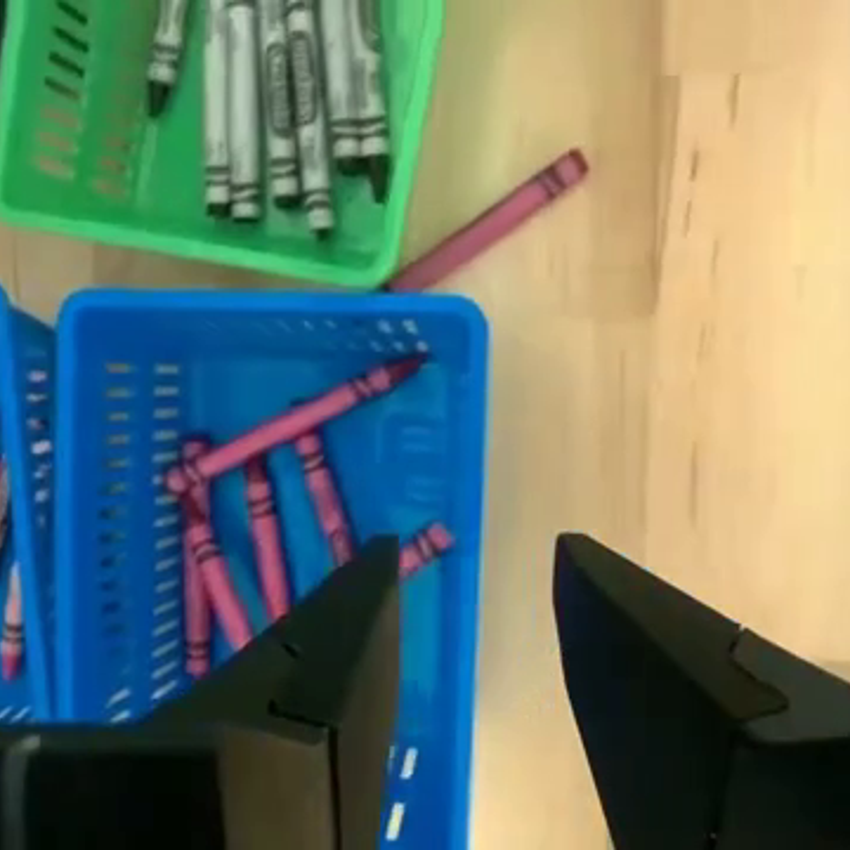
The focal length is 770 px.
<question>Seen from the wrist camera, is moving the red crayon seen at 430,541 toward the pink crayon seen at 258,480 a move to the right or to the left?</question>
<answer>Left.</answer>
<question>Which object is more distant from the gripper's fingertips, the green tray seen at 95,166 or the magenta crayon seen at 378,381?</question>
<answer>The green tray.</answer>
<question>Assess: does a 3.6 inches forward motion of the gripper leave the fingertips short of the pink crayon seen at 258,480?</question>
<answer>Yes.</answer>
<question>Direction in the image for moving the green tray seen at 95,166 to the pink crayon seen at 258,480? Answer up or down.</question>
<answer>Down.</answer>
